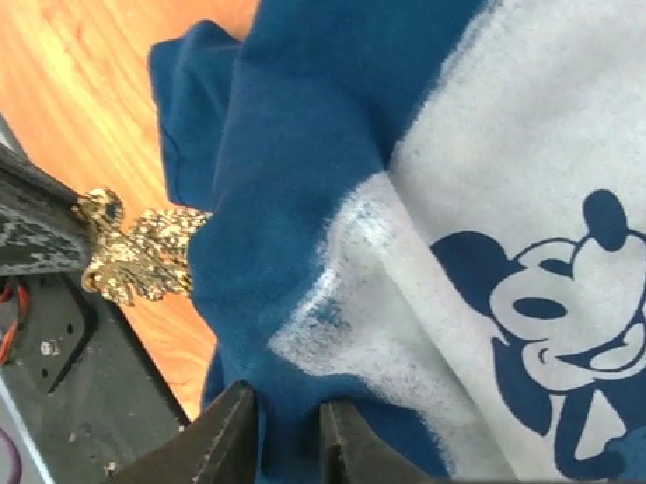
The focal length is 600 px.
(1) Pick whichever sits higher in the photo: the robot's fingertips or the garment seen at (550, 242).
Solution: The garment seen at (550, 242).
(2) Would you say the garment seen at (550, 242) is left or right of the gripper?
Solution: Right.
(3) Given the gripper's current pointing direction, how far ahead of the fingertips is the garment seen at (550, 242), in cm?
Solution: 3.4cm.
